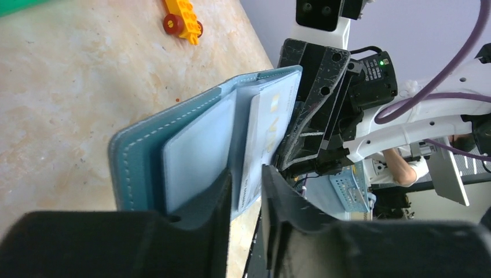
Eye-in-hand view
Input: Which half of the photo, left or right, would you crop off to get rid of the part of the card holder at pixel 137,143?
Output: left
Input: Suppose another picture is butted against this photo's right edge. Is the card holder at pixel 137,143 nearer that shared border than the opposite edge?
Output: no
